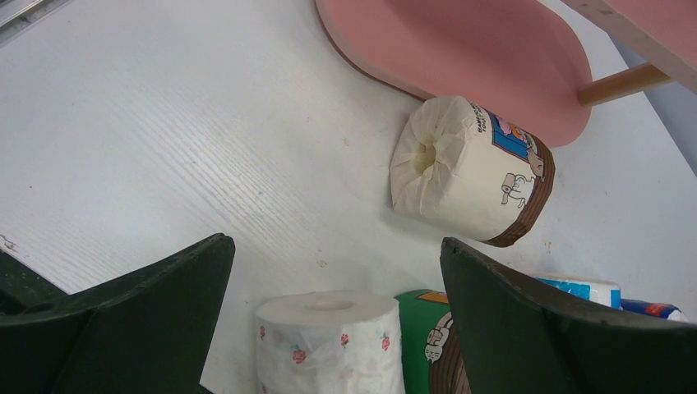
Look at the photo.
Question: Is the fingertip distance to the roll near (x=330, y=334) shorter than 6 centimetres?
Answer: No

